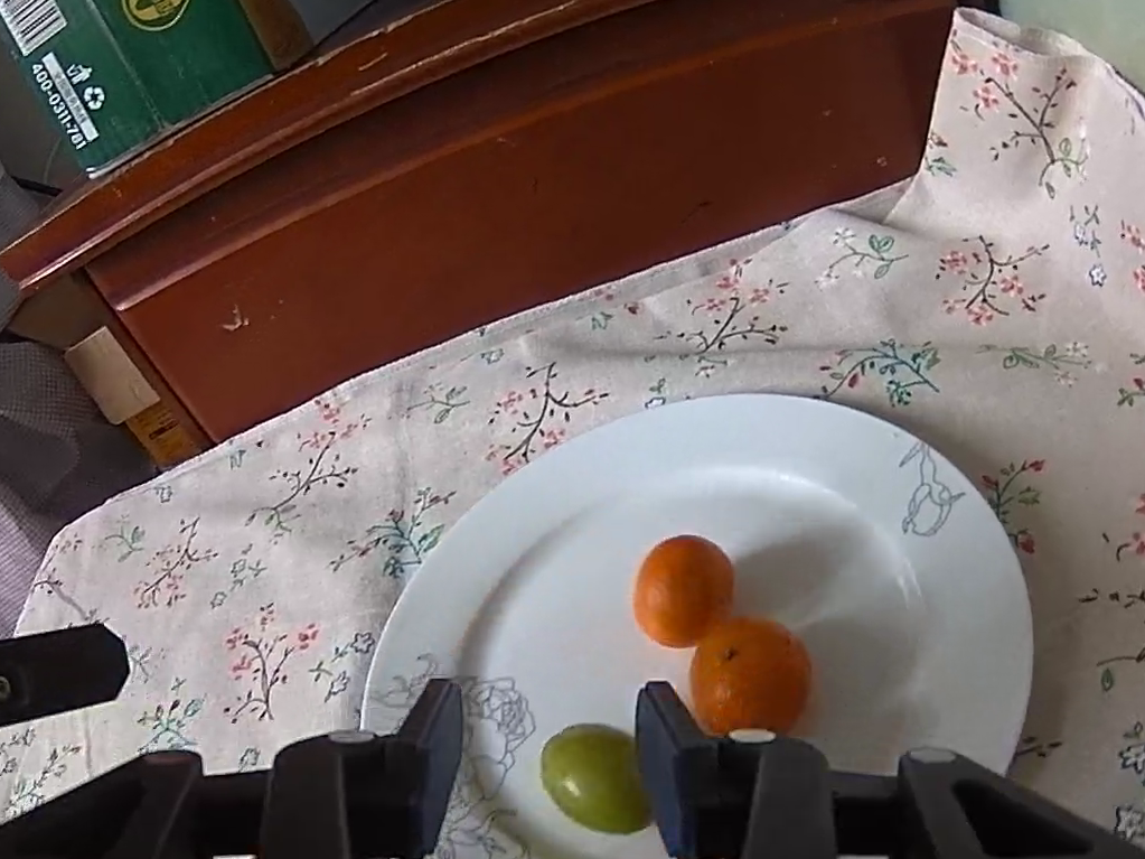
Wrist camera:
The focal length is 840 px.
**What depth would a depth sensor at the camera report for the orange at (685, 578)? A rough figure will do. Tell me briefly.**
I'd say 236 millimetres.

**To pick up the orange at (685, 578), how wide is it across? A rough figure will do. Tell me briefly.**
The orange at (685, 578): about 29 millimetres.

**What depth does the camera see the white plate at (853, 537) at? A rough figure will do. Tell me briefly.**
248 millimetres, roughly.

